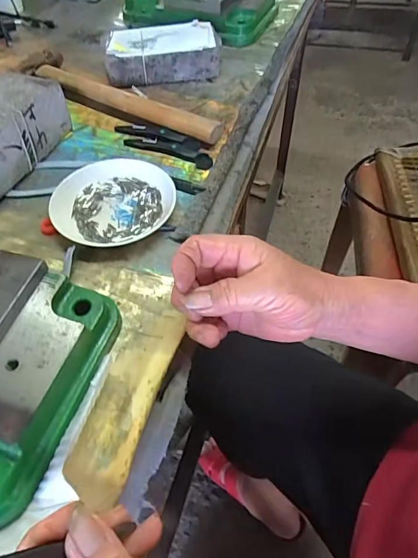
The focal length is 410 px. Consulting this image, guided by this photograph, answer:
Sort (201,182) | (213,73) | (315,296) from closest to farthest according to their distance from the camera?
(315,296), (201,182), (213,73)

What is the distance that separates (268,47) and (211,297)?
1.607 ft

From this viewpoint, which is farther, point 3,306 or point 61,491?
point 3,306

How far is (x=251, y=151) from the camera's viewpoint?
17.94 inches

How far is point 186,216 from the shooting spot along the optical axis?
1.255 feet

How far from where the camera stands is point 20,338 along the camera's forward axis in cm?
26.5

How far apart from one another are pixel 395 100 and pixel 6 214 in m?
1.427

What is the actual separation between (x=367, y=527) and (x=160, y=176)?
343 millimetres

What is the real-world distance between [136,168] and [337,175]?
0.930 metres

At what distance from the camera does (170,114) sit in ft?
1.503

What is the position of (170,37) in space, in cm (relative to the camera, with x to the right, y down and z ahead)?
(-5.2, -32.1, 52.5)

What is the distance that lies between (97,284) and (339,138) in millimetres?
1151

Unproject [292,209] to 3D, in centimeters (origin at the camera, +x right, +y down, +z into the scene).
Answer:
(23.4, -19.9, 115.7)

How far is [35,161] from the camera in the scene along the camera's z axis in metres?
0.429

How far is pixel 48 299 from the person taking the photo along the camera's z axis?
11.27 inches

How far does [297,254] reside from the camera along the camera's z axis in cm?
108.4

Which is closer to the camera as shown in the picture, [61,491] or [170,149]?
[61,491]

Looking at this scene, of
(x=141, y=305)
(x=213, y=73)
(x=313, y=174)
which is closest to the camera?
(x=141, y=305)

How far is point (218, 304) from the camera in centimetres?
26.6

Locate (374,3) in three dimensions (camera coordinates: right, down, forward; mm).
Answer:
(717, -1199, 1767)

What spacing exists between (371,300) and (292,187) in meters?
0.942

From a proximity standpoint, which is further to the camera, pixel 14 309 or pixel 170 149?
pixel 170 149

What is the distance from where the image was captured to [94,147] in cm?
45.5
